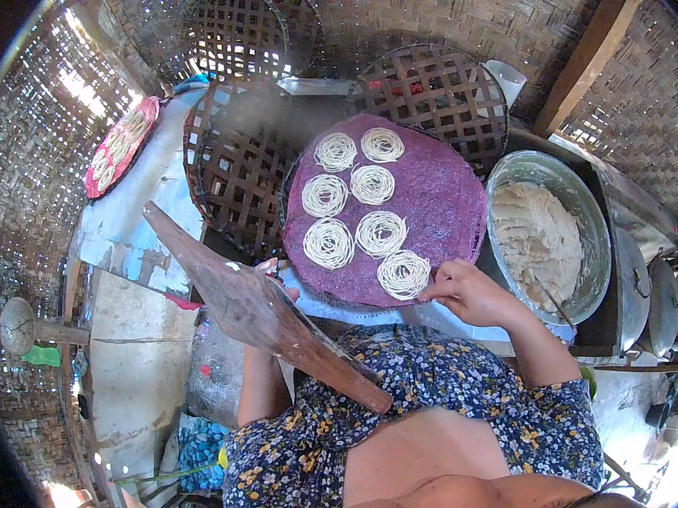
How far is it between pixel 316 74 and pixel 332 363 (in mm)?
805

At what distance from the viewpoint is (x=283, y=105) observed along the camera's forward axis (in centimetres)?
53.2

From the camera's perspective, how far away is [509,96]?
44.5 centimetres

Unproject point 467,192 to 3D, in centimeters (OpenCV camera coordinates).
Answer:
(22.4, -10.9, 41.0)

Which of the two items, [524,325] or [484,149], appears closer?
[524,325]

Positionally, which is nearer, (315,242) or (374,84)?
(315,242)

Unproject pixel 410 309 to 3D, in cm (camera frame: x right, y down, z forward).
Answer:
(16.0, 12.6, 56.8)

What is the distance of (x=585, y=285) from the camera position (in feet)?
1.429

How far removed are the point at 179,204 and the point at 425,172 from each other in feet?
1.554

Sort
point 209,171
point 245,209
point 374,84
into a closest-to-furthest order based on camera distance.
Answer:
point 209,171
point 245,209
point 374,84

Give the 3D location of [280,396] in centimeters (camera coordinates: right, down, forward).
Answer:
(-9.5, 22.1, 35.4)

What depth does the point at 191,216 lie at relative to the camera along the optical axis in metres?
0.424

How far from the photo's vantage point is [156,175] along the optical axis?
46.8 cm

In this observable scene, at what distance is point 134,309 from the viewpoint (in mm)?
849

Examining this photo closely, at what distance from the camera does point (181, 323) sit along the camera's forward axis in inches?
47.93

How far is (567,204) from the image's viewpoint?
51.5 centimetres

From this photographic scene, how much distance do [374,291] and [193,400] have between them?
1.507m

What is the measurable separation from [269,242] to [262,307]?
0.294 meters

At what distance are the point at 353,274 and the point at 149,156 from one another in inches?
22.88

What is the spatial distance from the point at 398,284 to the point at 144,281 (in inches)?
18.62

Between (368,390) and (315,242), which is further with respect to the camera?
(315,242)

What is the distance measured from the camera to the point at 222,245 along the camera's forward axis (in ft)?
1.383

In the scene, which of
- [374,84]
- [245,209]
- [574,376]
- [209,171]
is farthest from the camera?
[374,84]
